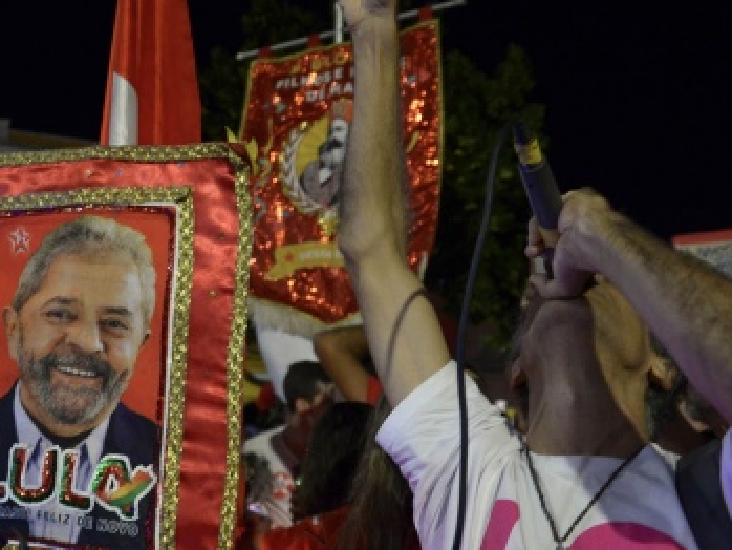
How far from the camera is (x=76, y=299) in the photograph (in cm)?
301

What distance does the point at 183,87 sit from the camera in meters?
3.67

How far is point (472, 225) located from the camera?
51.9 feet

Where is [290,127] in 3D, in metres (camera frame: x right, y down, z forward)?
(-0.53, -1.04, 7.73)

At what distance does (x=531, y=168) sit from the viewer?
186 centimetres

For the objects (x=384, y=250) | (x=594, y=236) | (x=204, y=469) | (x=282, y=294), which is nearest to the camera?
(x=594, y=236)

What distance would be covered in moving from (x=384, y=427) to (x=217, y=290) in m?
0.94

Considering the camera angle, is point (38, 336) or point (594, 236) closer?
point (594, 236)

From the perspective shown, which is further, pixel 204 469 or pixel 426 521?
pixel 204 469

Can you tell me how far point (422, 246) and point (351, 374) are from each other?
1.84m

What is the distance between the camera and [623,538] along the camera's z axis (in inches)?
75.2

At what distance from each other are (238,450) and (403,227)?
0.91 meters

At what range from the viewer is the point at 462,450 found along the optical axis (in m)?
1.86

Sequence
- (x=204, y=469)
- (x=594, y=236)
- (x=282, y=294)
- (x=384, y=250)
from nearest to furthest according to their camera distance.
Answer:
1. (x=594, y=236)
2. (x=384, y=250)
3. (x=204, y=469)
4. (x=282, y=294)

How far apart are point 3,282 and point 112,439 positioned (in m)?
0.59

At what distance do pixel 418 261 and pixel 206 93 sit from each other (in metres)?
10.1

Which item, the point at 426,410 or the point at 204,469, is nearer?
the point at 426,410

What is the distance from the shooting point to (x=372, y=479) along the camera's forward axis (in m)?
2.99

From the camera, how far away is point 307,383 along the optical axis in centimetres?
593

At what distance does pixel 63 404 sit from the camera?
2.96 metres

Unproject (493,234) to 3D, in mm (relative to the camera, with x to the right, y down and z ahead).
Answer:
(1848, -600, 16395)

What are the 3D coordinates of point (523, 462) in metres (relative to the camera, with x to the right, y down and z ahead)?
(0.29, 0.35, 2.10)

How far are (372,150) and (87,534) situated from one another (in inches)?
53.3
